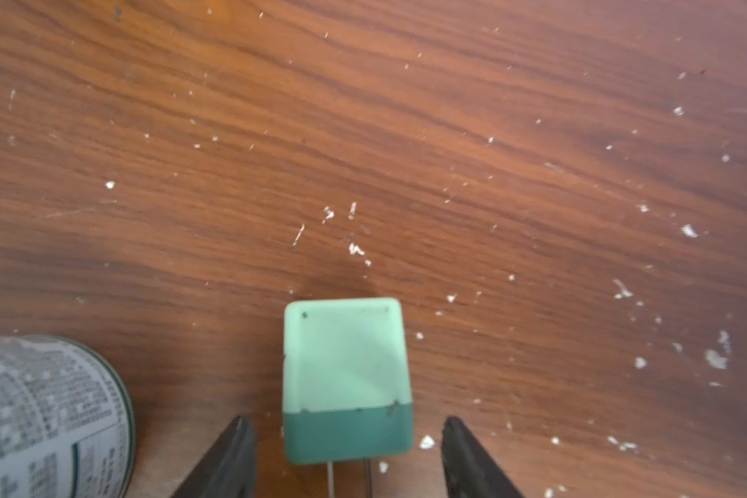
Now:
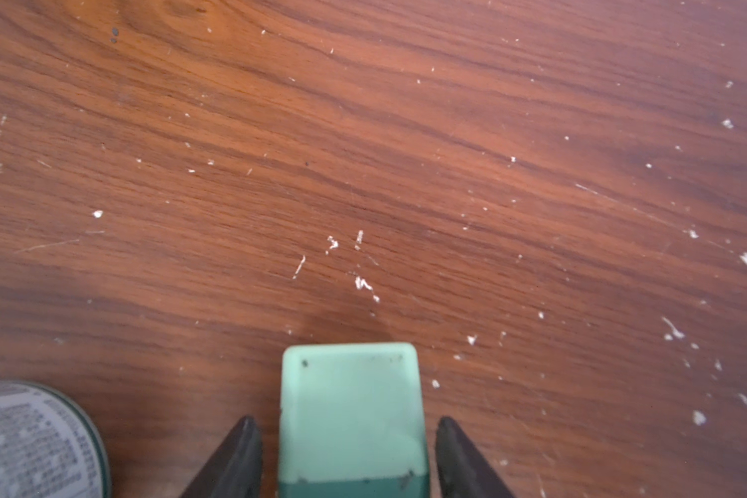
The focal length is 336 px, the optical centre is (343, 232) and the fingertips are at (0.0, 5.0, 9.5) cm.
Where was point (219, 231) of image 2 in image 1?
[224, 202]
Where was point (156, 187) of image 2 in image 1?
[164, 160]
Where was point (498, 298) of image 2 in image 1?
[475, 263]
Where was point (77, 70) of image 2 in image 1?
[82, 47]
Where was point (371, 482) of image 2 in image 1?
[363, 411]
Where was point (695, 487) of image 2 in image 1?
[634, 418]
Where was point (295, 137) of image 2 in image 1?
[293, 116]
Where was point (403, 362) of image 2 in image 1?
[389, 313]
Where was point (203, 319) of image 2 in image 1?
[212, 280]
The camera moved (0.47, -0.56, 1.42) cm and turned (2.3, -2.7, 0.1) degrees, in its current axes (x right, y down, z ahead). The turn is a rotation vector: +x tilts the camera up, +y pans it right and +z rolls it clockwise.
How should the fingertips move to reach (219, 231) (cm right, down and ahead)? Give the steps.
In image 1: (224, 202)
Lens distortion: small
With the camera's turn undone = (224, 202) rotated by (-2.3, 2.7, -0.1) degrees = (242, 216)
Disparity in x = 242 - 219 = 23 px
Pixels from centre = 242 - 343 = -101 px
Depth = (focal length · move right - pixels from centre · move ahead) / disparity = (336 · 0.47 - (-101) · 1.42) / 23 = (157.92 - (-143.42)) / 23 = 301.34 / 23 = 13.1 cm
Right of the camera = (x - centre x) · depth / focal length = (219 - 343) · 13.1 / 336 = -4.8 cm
Down from the camera = (y - centre y) · depth / focal length = (231 - 232) · 13.1 / 336 = 0.0 cm
Offset = (right, down, depth) - fingertips = (-4.8, 0.0, 13.1) - (0.0, 5.0, 9.5) = (-4.8, -5.0, 3.6) cm
Would the fingertips close on that exact spot? no
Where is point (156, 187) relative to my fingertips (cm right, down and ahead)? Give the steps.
In image 1: (164, 160)
Lens distortion: small
With the camera's turn undone = (164, 160) rotated by (-2.3, 2.7, -0.1) degrees = (185, 176)
Disparity in x = 185 - 156 = 29 px
Pixels from centre = 185 - 343 = -158 px
Depth = (focal length · move right - pixels from centre · move ahead) / disparity = (336 · 0.47 - (-158) · 1.42) / 29 = (157.92 - (-224.36)) / 29 = 382.28 / 29 = 13.2 cm
Right of the camera = (x - centre x) · depth / focal length = (156 - 343) · 13.2 / 336 = -7.3 cm
Down from the camera = (y - centre y) · depth / focal length = (187 - 232) · 13.2 / 336 = -1.8 cm
Offset = (right, down, depth) - fingertips = (-7.3, -1.8, 13.2) - (0.0, 5.0, 9.5) = (-7.3, -6.8, 3.7) cm
Would the fingertips close on that exact spot? no
